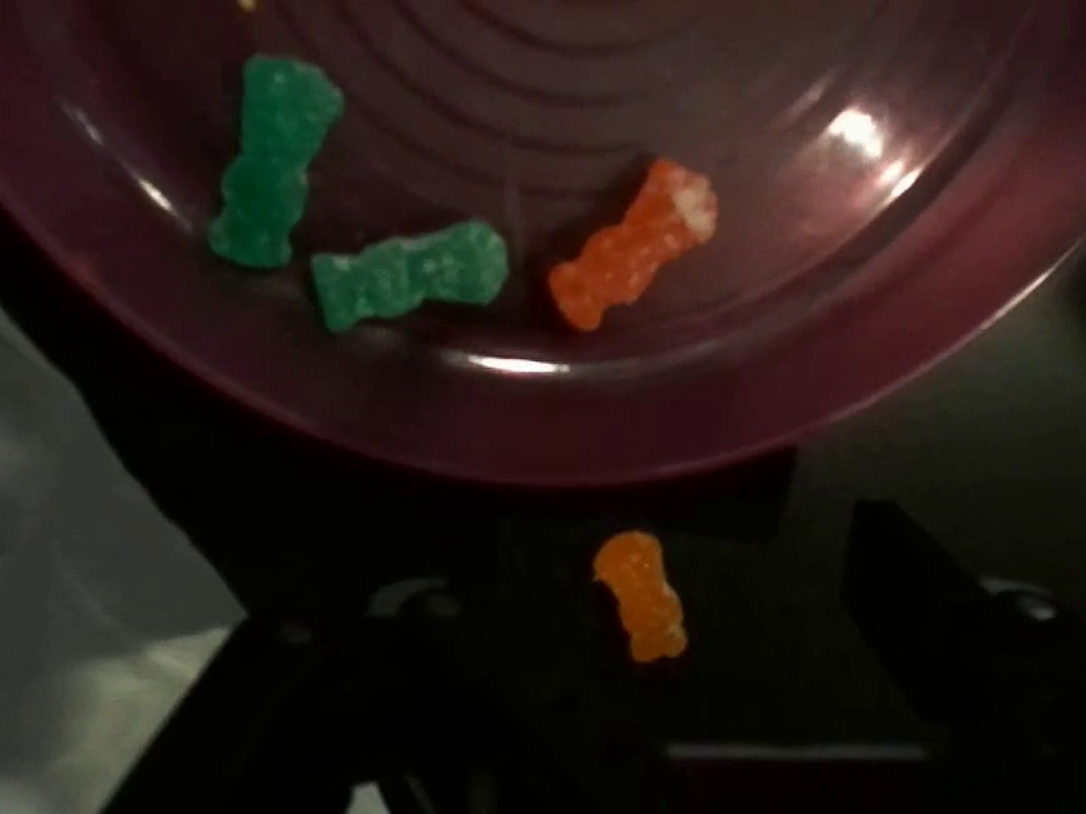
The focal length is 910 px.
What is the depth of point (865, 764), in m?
0.095
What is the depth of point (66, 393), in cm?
12.8
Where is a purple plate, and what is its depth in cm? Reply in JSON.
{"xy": [501, 429], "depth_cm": 14.6}
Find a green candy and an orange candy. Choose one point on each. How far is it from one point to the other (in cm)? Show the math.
Green candy: pixel (276, 162), depth ≈ 13.1 cm
Orange candy: pixel (640, 598), depth ≈ 17.6 cm
Difference across the image ≈ 9.1 cm
Depth difference = 17.6 - 13.1 = 4.5 cm
Distance = √(difference across the image² + depth difference²) = √(9.1² + 4.5²) = 10.2 cm
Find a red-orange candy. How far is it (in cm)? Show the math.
Pixel: (635, 242)
Edges: (562, 318), (704, 176)
Size in the image = √((704 - 562)² + (318 - 176)²) = 201 px
Real size ≈ 3.1 cm
Depth = focal length × real size / size in the image = 910 × 3.1 / 201 = 14.0 cm
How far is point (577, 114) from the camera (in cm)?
14.0
